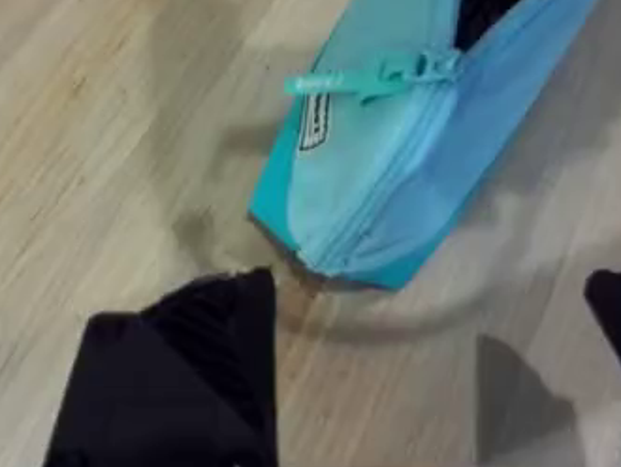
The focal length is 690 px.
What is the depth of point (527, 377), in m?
0.287
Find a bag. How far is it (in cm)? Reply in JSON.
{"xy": [411, 104], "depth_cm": 22.6}
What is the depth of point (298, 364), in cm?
28.2
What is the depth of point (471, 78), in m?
0.238
